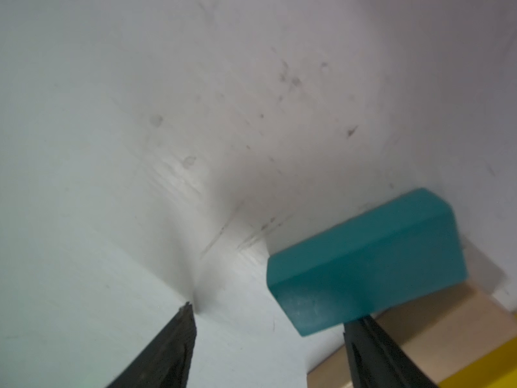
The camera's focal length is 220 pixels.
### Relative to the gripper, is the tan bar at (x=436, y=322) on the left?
No

